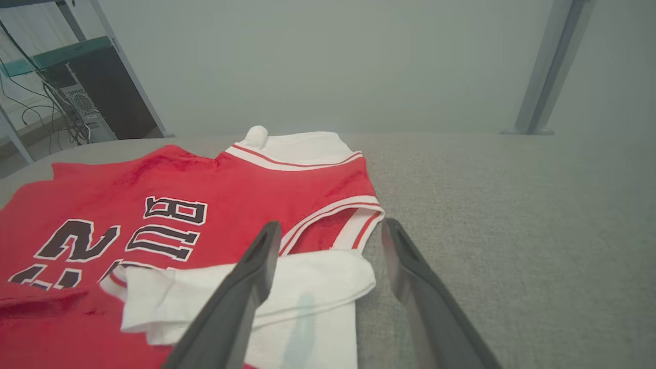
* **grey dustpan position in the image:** Not in frame
* **metal post in view:** True
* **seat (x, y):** Not visible
* **the point at column 471, row 206 observed depth:** 0.200 m
* **range to the point at column 349, row 58:** 0.531 m
